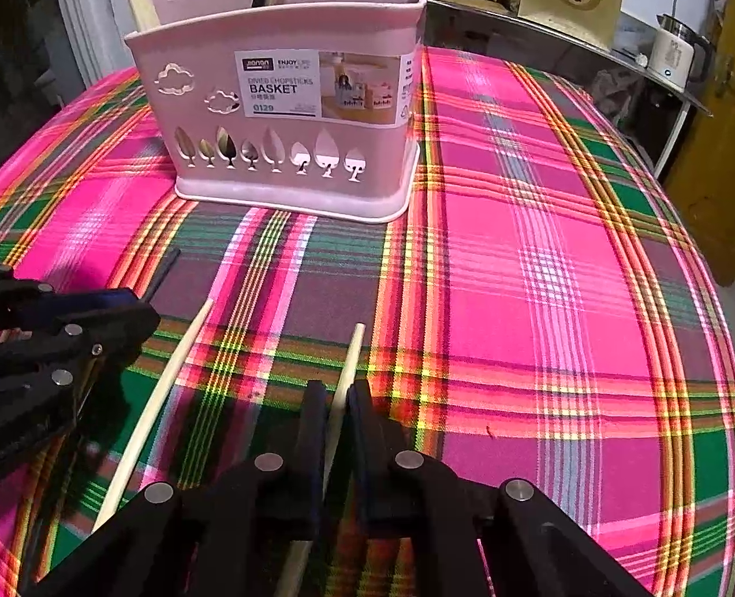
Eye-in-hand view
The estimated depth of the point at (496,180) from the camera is 8 in.
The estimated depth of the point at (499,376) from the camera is 5 in.
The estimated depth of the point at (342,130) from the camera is 6 in.
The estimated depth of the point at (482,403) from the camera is 5 in.
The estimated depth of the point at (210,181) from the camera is 7 in.
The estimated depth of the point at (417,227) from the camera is 7 in.
